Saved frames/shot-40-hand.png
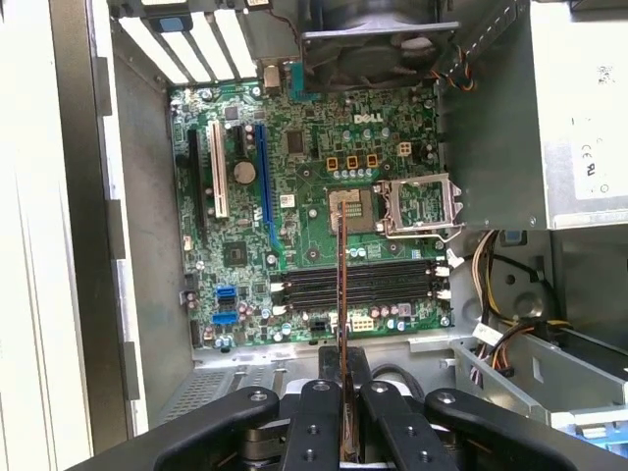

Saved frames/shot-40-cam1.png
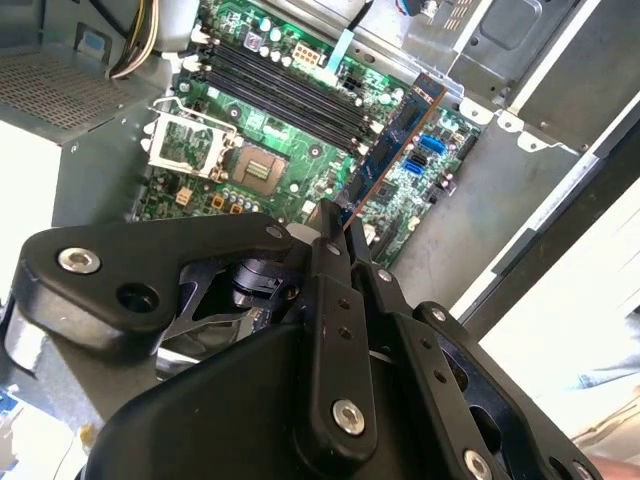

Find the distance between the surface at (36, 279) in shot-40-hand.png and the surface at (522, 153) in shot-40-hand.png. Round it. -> 42 centimetres
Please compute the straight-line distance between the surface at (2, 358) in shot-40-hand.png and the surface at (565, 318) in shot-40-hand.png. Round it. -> 53 centimetres
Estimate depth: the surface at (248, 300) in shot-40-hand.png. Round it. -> 36 centimetres
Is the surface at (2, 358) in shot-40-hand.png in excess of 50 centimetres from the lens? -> no
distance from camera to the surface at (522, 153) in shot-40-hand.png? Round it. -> 24 centimetres
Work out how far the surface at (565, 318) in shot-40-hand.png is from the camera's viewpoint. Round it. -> 36 centimetres
